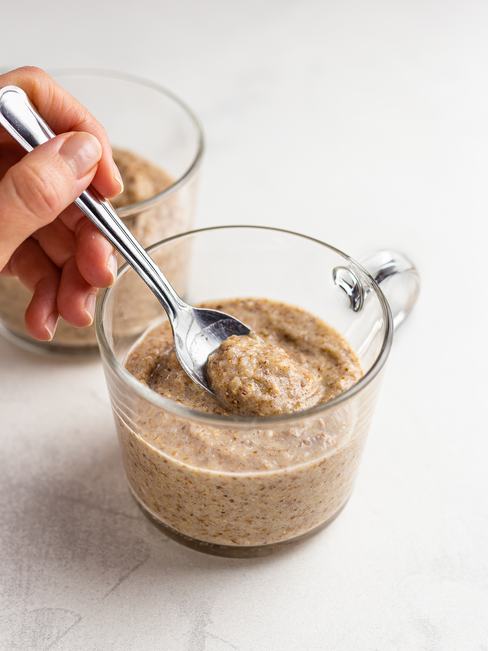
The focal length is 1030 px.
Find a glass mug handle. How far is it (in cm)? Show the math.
Pixel: (388, 280)
Endpoints: (332, 273), (419, 288)
Apparent size = sqrt((419 - 332)^2 + (288 - 273)^2) = 88 px
Actual size ≈ 3.0 cm
Depth = focal length * actual size / apparent size = 1030 * 3.0 / 88 = 35.1 cm
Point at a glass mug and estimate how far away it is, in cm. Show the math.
Pixel: (343, 419)
Endpoints: (192, 547), (306, 237)
Apparent size = sqrt((306 - 192)^2 + (547 - 237)^2) = 330 px
Actual size ≈ 10.4 cm
Depth = focal length * actual size / apparent size = 1030 * 10.4 / 330 = 32.5 cm
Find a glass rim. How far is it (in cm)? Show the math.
Pixel: (241, 419)
Endpoints: (103, 354), (389, 351)
Apparent size = sqrt((389 - 103)^2 + (354 - 351)^2) = 286 px
Actual size ≈ 8.1 cm
Depth = focal length * actual size / apparent size = 1030 * 8.1 / 286 = 29.2 cm
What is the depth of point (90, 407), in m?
0.39
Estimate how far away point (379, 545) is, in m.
0.35
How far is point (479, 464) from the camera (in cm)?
37.7
